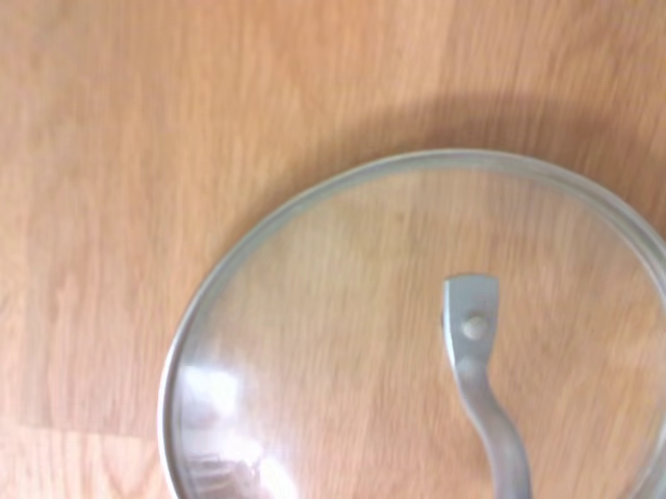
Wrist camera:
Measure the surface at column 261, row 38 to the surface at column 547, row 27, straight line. About 0.074m
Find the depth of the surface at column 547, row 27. About 0.162m
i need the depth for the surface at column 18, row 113 About 0.159m
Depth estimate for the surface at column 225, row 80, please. About 0.160m
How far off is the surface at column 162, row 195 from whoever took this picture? About 0.167m
